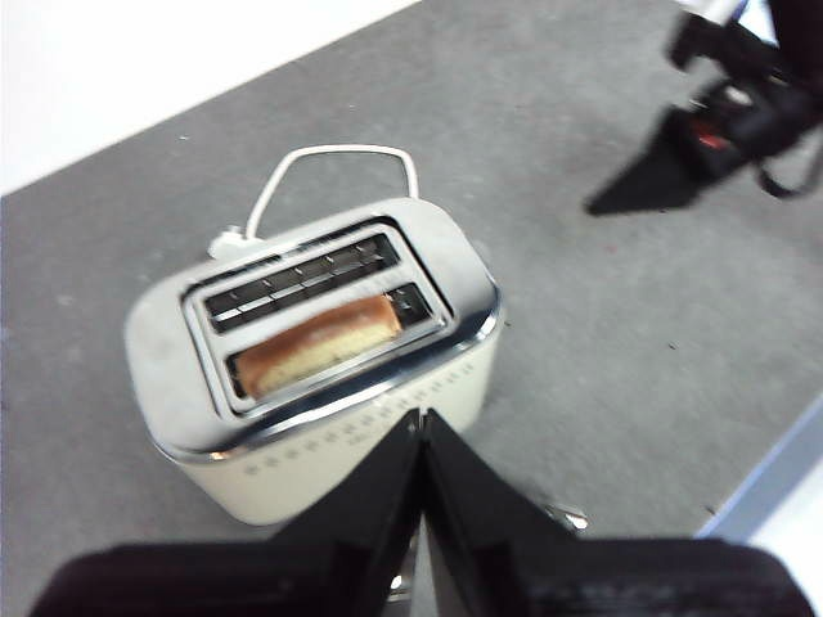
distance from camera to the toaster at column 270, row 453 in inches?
14.4 in.
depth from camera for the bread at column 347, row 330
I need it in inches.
15.0 in.
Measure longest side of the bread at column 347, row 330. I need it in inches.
4.2 in.
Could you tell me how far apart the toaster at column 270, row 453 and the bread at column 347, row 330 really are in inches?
3.5 in.
